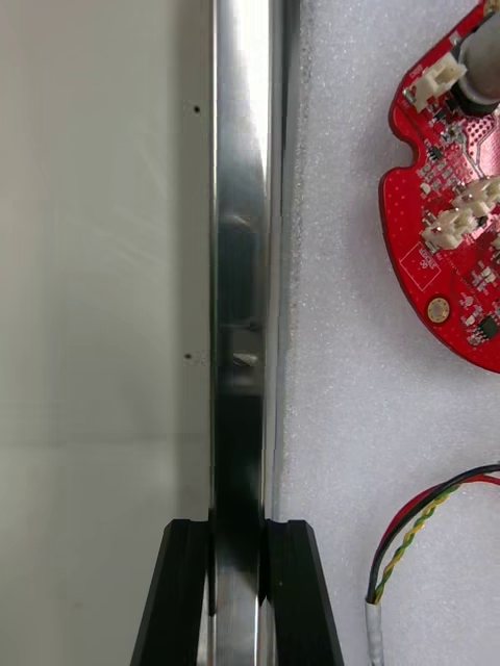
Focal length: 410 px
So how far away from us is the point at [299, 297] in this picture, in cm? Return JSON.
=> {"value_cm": 12.7}
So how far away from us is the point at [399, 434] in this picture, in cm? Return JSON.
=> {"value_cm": 13.9}
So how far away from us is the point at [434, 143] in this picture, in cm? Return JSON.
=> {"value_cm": 11.6}
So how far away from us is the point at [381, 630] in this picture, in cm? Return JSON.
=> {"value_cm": 15.0}
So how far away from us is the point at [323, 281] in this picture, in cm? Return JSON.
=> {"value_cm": 12.8}
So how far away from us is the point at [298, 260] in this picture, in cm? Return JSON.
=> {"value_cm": 12.6}
